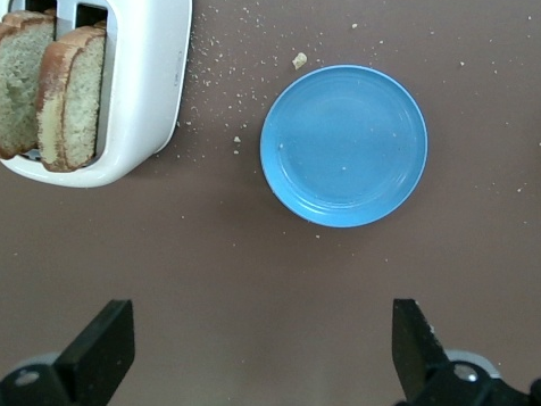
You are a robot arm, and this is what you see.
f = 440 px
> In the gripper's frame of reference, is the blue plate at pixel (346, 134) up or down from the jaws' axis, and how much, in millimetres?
up: 39
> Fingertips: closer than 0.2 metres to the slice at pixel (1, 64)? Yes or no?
No.
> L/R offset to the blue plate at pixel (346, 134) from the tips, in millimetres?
right: 75
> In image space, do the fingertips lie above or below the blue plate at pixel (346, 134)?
Below.
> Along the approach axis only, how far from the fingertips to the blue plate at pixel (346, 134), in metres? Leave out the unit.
0.376
